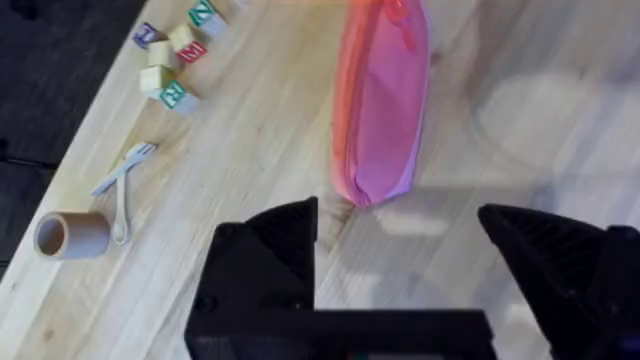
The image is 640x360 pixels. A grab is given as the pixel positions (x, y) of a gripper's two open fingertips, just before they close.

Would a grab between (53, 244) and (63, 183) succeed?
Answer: No

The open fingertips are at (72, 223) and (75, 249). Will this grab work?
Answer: No

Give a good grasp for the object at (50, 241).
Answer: [[70, 268], [76, 205]]

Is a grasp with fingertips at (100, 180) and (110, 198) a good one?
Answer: No

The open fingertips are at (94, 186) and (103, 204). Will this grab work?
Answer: No

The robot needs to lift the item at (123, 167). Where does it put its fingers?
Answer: [[134, 177], [140, 139]]

